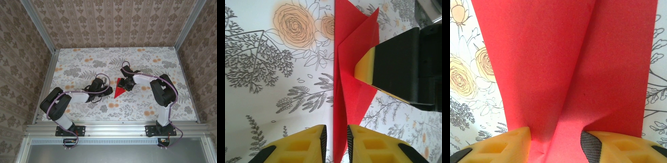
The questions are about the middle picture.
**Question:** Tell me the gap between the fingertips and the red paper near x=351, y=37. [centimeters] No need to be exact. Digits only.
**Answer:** 11

